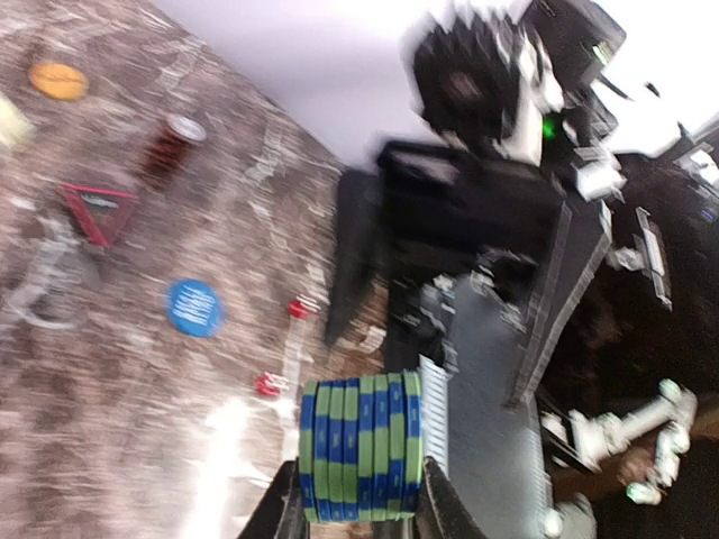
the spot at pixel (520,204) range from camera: 0.150 m
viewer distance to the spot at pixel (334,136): 0.635 m
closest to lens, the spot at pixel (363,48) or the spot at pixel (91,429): The spot at pixel (91,429)
